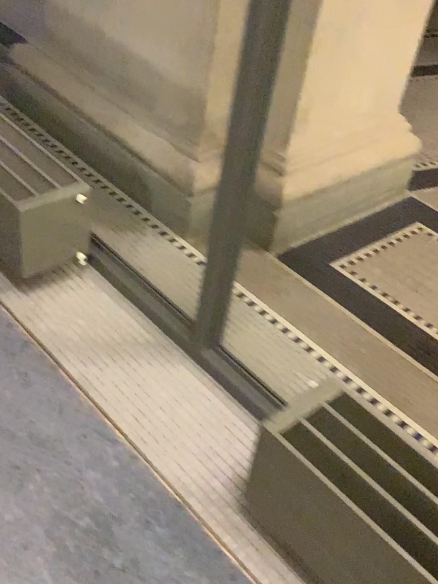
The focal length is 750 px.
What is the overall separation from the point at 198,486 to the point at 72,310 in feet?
1.99

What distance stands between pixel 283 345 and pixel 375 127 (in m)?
0.85

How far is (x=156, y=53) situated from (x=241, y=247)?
88 centimetres

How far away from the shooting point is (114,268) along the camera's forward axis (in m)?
1.94

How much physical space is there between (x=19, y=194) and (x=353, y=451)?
100 centimetres

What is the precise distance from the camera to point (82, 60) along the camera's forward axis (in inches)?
95.7

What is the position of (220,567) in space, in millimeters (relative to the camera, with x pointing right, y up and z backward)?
(2, -508, -1401)

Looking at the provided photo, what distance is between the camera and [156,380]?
175 centimetres

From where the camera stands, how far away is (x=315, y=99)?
6.79 feet

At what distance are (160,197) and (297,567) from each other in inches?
48.5

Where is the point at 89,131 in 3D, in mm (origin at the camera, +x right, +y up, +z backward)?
(-429, 535, -2462)

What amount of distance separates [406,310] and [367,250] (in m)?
0.28

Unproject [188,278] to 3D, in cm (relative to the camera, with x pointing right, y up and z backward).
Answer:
(-9, 4, -208)

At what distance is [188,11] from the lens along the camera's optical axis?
2.05 m

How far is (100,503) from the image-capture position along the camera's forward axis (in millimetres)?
1463

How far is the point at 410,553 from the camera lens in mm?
1159

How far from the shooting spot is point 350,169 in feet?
7.57

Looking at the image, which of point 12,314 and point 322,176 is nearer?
point 12,314

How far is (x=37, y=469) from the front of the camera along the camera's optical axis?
59.3 inches
